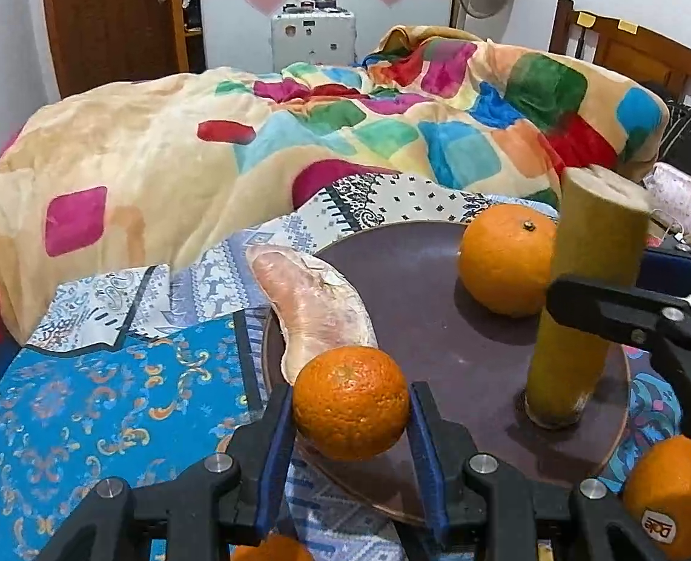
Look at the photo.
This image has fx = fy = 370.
**What's the distance to the cane near (597, 233) from the camera position?**
3.8 in

**Say the depth of the large orange near (507, 263).**
6.9 in

**distance from the large orange near (507, 263) to the spot at (636, 457)?**
5.2 in

**If you measured straight from the bulky multicoloured quilt near (232, 151) to the round dark tray near (413, 302) with a ruler, what would you get?**
13.1 in

**closest to cam between the spot at (157, 28) and the round dark tray near (413, 302)?**
The round dark tray near (413, 302)

**How far away from the viewer does the bulky multicoloured quilt near (232, 151) sit?**
17.0 in

